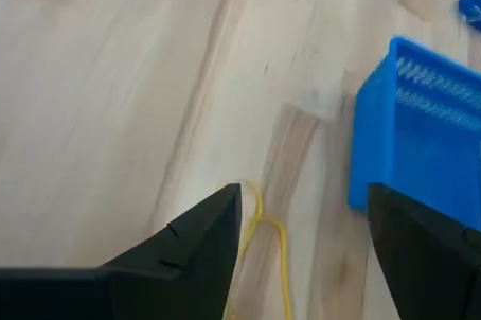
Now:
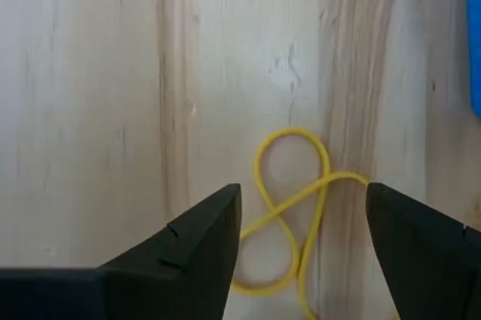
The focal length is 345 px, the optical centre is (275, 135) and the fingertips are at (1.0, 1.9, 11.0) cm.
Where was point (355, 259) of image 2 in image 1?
[263, 278]
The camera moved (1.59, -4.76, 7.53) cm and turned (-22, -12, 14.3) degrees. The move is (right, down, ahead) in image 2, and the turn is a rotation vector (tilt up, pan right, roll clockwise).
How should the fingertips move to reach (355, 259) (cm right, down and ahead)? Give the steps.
In image 1: (263, 278)
Lens distortion: small
Without the rotation = (263, 278) rotated by (22, 12, -14.3) degrees = (352, 130)
Parallax in y = 130 - 259 = -129 px
Pixels from centre = 130 - 135 = -5 px
Depth = (focal length * move down - pixels from centre * move ahead) / parallax = (345 * (-4.76) - (-5) * 7.53) / (-129) = (-1642.2 - (-37.65)) / (-129) = -1604.55 / (-129) = 12.4 cm
Right of the camera = (x - centre x) * depth / focal length = (355 - 275) * 12.4 / 345 = 2.9 cm
Down from the camera = (y - centre y) * depth / focal length = (259 - 135) * 12.4 / 345 = 4.5 cm
Offset = (right, down, depth) - fingertips = (2.9, 4.5, 12.4) - (1.0, 1.9, 11.0) = (1.9, 2.6, 1.4) cm
Between the fingers? no
